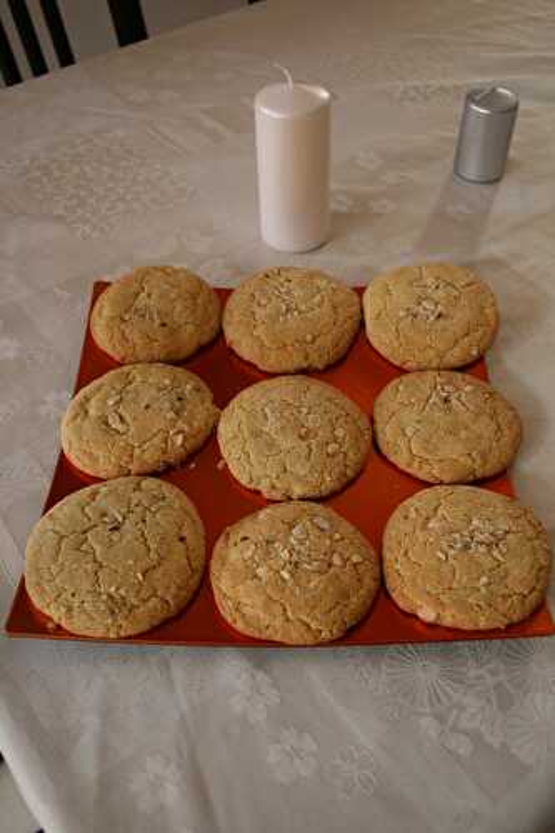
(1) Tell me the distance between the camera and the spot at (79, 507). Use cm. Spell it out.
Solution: Sixty-eight centimetres.
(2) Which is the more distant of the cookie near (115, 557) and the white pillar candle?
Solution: The white pillar candle.
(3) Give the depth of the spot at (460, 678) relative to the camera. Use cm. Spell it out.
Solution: Sixty-five centimetres.
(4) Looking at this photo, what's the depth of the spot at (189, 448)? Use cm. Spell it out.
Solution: Seventy-two centimetres.
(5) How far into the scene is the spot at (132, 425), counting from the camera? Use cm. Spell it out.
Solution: Seventy-two centimetres.
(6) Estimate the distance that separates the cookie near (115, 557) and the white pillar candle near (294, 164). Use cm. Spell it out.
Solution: Thirty-three centimetres.
